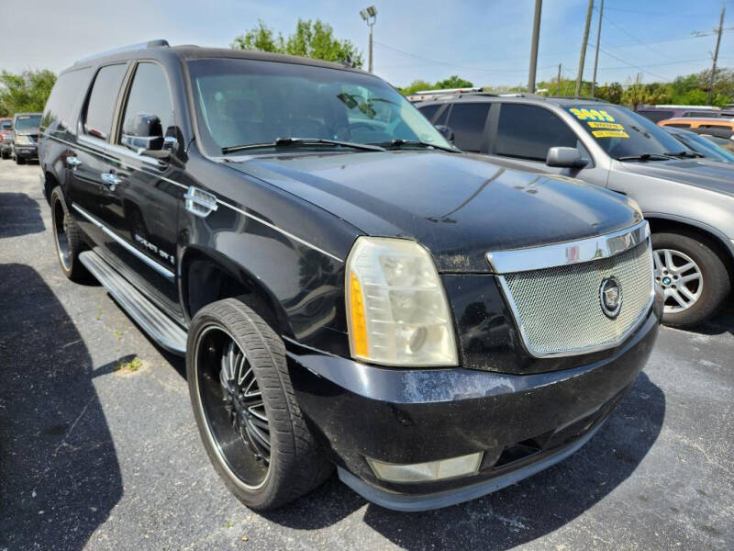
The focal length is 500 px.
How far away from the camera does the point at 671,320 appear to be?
4234 millimetres

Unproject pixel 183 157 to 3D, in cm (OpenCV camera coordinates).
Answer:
(-88, -57, 240)

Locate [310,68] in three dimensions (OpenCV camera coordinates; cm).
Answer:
(-36, -131, 317)

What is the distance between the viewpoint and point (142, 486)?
7.10ft

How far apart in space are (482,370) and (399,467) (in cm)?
39

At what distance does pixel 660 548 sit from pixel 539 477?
530 mm

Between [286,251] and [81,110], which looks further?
[81,110]

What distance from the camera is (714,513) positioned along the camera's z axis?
2145 mm

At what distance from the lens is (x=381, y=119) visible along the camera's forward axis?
3170 millimetres

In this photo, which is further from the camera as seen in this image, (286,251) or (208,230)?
(208,230)

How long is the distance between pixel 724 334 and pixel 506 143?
8.89 ft

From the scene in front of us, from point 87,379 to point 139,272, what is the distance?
722 mm

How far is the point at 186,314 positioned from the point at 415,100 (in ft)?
19.3

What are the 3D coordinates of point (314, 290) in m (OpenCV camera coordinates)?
(-0.17, 0.05, 1.60)

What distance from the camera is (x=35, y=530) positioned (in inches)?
75.6

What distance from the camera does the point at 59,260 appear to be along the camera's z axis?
17.3 feet

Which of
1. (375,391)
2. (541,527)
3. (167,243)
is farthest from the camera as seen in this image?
(167,243)

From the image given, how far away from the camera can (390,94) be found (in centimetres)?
352

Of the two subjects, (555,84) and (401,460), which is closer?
(401,460)

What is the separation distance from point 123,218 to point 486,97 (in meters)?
4.28

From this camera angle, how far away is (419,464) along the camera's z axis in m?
1.51

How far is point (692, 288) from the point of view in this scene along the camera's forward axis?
168 inches

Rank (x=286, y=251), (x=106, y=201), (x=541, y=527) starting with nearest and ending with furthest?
(x=286, y=251) → (x=541, y=527) → (x=106, y=201)
